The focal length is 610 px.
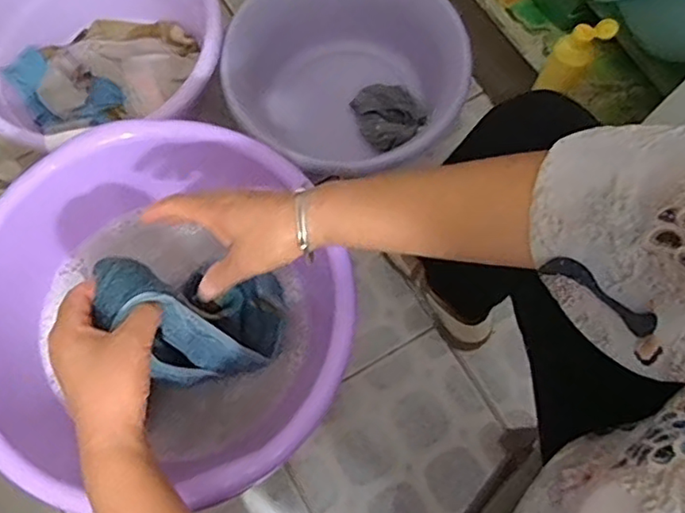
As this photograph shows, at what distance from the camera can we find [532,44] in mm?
1049

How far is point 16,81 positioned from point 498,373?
2.891 ft

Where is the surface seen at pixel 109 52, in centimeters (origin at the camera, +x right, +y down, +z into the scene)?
(-38.9, -34.0, 100.0)

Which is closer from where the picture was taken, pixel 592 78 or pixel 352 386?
pixel 352 386

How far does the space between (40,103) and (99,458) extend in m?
0.79

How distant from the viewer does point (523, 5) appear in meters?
1.06

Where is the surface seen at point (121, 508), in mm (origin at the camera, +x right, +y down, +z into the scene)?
(-131, 150, 360)

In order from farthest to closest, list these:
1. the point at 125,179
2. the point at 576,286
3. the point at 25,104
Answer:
1. the point at 25,104
2. the point at 125,179
3. the point at 576,286

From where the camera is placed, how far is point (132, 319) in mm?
422

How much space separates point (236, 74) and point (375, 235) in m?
0.70

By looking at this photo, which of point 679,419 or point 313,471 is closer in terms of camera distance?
point 679,419

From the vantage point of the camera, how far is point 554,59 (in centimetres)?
82.8

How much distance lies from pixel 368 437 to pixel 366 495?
7.9 cm

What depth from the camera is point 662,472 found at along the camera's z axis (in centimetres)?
30.0

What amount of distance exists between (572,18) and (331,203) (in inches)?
30.18

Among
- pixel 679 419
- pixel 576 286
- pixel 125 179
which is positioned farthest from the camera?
pixel 125 179

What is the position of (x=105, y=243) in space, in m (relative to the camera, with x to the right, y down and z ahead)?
(-0.267, -0.015, 0.679)

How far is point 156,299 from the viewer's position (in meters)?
0.45

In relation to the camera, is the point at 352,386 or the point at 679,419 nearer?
the point at 679,419

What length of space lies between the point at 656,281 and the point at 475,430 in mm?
575

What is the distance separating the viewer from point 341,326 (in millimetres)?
564

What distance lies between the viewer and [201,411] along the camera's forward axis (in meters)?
0.64

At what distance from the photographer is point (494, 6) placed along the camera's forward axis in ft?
3.49
